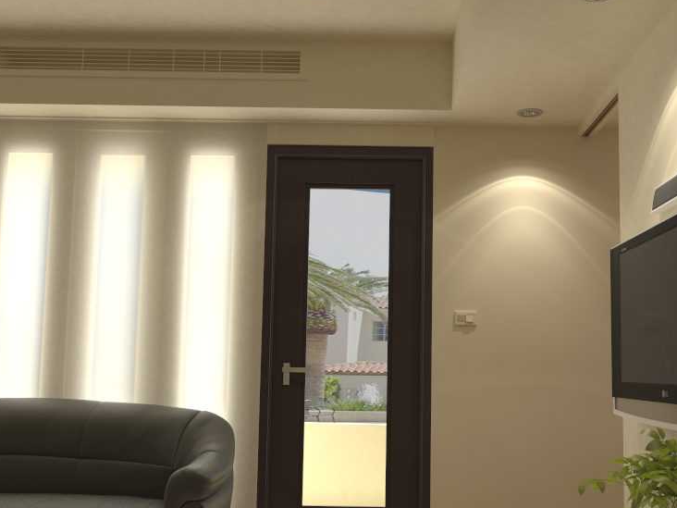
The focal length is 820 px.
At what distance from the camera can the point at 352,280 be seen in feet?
16.3

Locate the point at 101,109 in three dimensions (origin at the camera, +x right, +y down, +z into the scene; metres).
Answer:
(-1.38, -0.84, 4.92)

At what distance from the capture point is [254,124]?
506 cm

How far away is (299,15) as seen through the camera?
448 cm

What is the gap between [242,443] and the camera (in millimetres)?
4791

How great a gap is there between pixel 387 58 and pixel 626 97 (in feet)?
4.75

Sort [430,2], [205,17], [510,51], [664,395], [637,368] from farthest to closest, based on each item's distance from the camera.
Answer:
[205,17], [430,2], [510,51], [637,368], [664,395]

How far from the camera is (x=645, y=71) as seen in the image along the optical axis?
3.64 meters

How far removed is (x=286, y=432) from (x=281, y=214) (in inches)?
51.5

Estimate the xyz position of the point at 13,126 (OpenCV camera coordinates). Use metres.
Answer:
(-1.97, -0.77, 5.14)

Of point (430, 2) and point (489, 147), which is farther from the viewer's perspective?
point (489, 147)

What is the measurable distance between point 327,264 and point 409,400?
3.13ft

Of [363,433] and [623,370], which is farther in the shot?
[363,433]

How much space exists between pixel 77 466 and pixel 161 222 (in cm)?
149

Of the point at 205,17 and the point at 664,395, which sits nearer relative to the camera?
the point at 664,395

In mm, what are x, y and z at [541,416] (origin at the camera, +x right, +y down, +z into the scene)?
(1194, 958, 4736)

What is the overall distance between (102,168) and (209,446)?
1843mm

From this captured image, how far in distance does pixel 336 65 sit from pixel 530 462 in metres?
2.57

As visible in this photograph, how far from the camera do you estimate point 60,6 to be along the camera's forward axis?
4.49 meters

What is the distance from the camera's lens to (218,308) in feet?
16.1

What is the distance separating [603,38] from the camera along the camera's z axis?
12.0 ft

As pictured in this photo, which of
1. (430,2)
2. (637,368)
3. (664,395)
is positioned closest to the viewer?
(664,395)

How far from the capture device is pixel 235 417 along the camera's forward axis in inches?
190
